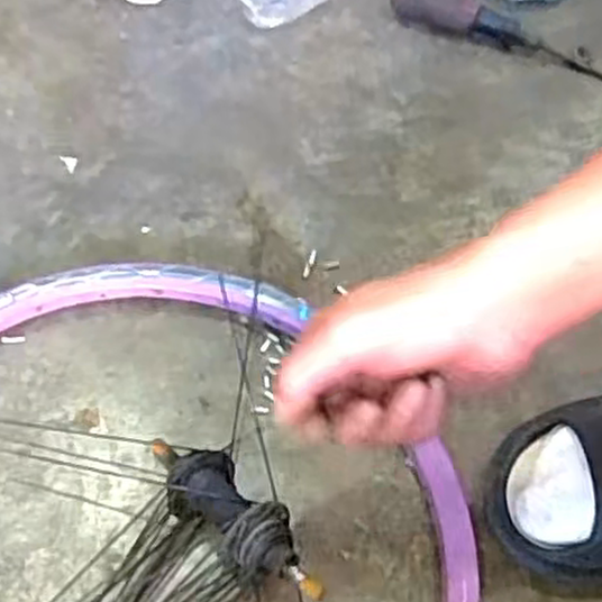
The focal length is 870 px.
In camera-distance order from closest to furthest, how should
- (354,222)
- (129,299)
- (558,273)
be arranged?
(558,273), (129,299), (354,222)

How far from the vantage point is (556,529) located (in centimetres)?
52.2

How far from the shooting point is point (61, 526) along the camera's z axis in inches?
21.15

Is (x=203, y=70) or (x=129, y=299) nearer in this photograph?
(x=129, y=299)

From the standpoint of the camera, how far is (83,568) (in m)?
0.516

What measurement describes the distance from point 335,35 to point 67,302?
0.354 meters

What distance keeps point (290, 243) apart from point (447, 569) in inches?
10.79

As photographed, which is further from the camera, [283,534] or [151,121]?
[151,121]

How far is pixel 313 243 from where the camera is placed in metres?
0.681

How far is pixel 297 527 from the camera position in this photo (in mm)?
549

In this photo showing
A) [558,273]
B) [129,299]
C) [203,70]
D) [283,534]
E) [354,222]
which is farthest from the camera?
[203,70]

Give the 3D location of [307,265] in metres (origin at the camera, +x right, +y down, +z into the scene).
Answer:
(0.003, -0.025, 0.666)

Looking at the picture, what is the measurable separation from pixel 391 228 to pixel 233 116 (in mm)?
164

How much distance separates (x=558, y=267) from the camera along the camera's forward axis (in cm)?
40.2

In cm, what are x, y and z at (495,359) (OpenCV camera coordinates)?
(8.9, 2.9, 41.5)

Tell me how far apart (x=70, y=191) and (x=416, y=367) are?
36.9 centimetres

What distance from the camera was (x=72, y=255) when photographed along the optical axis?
0.645 metres

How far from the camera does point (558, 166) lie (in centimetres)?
76.0

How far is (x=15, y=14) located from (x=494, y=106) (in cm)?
42.0

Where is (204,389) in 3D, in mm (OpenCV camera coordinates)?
(-68, 62, 602)

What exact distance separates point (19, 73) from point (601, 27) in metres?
0.507

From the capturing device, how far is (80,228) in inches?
25.80
